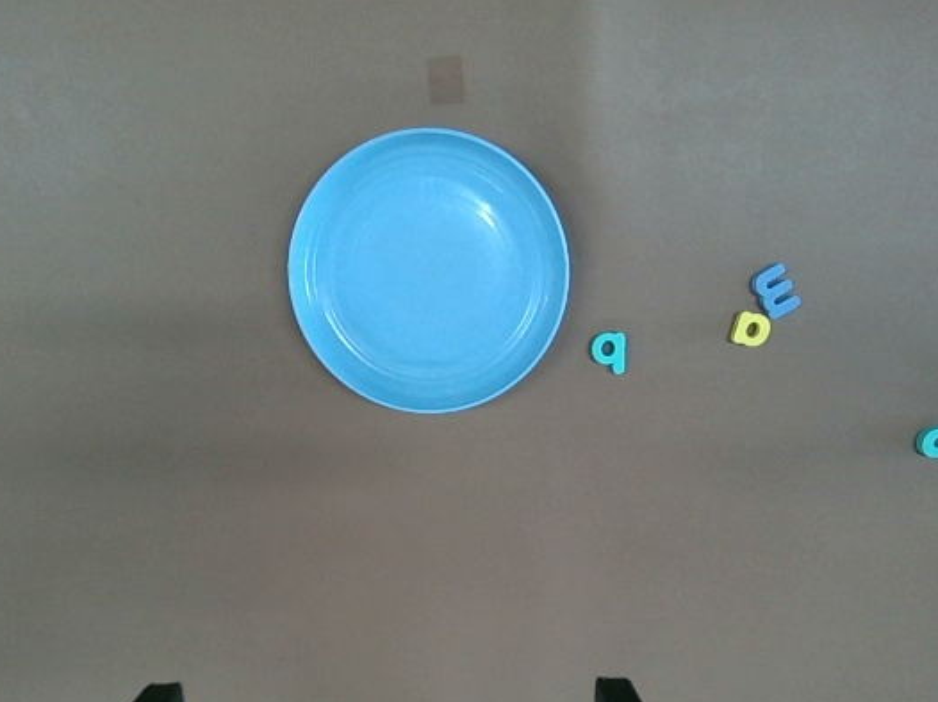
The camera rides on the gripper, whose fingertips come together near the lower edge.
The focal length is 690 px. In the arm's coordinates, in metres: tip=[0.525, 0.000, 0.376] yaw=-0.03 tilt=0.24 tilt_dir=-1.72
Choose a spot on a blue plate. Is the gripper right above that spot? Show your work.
Blue plate: pixel (428, 262)
Spot straight below the gripper: (436, 353)
Error right in the image ~ -0.005 m
Error up in the image ~ 0.067 m
Image right, in the arm's axes = (cos(yaw), sin(yaw)) = (cos(-0.03), sin(-0.03)) = (1.000, -0.030)
Image up, in the arm's axes = (-sin(yaw), cos(yaw)) = (0.030, 1.000)
Move = error right * image right + error up * image up = -0.005 * (1.000, -0.030) + 0.067 * (0.030, 1.000) = (-0.003, 0.067) m
New position = tip + move = (0.525, 0.000) + (-0.003, 0.067) = (0.522, 0.067) m
Distance to move = sqrt((-0.003)**2 + 0.067**2) = 0.067 m
Lined up (within 0.02 m)? 0.067 >= 0.02, so no
